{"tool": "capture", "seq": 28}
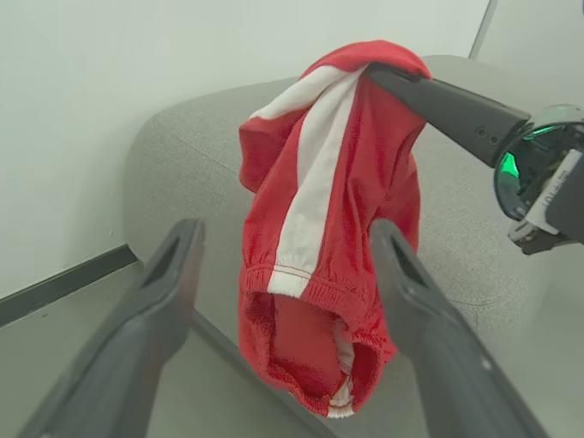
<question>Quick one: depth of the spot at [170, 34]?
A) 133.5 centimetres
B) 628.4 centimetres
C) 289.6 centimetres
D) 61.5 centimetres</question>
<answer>D)</answer>
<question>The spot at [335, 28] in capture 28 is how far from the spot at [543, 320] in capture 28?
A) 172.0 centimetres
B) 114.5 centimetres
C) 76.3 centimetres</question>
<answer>C)</answer>
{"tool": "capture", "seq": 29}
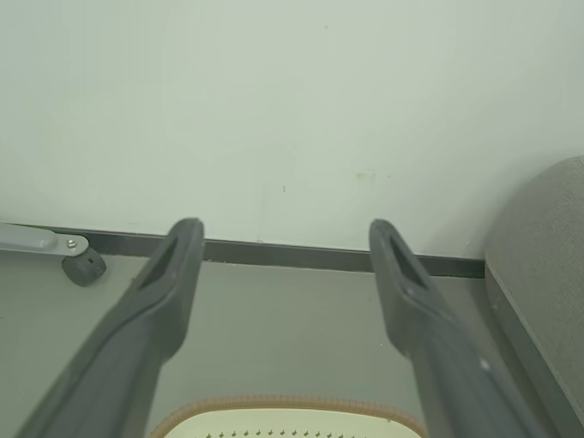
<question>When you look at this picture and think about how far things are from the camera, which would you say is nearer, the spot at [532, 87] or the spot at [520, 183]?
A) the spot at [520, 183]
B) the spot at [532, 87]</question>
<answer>B)</answer>
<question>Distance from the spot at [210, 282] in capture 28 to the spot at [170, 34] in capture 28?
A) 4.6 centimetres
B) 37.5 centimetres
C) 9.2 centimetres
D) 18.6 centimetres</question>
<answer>B)</answer>
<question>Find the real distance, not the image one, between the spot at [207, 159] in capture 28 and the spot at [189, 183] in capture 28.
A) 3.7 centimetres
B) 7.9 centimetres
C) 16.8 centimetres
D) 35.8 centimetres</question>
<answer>A)</answer>
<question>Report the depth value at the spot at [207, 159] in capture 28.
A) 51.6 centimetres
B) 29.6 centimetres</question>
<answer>A)</answer>
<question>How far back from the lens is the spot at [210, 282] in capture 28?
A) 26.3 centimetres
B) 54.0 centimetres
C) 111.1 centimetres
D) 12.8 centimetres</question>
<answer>B)</answer>
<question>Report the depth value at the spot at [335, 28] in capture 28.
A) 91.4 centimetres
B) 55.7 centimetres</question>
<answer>A)</answer>
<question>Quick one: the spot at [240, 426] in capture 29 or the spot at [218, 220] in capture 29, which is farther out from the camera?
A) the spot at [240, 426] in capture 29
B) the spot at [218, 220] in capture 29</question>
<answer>B)</answer>
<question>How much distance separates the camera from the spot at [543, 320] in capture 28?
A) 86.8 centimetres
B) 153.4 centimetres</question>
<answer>A)</answer>
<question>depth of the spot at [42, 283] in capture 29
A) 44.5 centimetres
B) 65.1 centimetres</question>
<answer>B)</answer>
